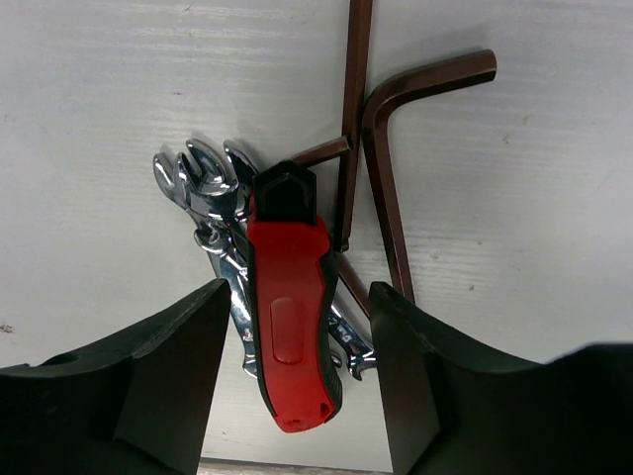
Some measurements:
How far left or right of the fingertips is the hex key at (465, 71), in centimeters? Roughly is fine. right: 5 centimeters
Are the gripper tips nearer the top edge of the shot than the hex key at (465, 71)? no
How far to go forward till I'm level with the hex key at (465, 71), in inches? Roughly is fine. 1 inch
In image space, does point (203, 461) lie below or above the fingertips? below
